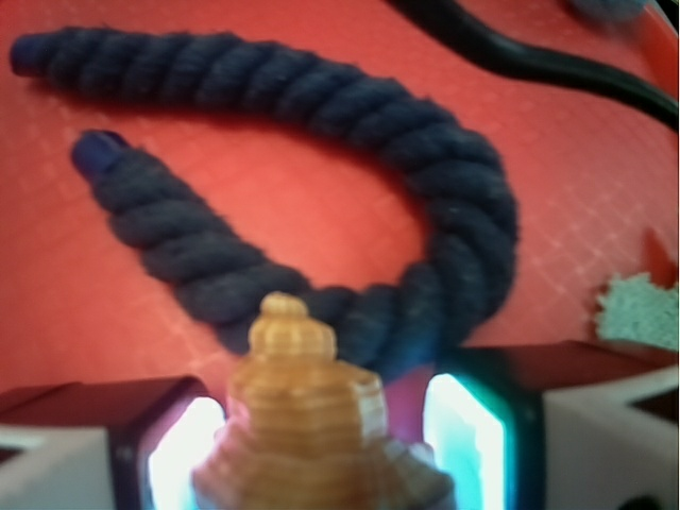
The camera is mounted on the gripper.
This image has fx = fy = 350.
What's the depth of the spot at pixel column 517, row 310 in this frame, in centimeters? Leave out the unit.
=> 8.0
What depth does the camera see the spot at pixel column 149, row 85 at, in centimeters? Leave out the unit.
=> 7.8
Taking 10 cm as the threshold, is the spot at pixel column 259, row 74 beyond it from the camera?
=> no
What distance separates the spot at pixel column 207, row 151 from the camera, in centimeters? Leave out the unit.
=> 8.5
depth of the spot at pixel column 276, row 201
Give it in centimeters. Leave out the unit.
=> 8.3
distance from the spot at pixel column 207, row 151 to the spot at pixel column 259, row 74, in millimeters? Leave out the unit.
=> 22
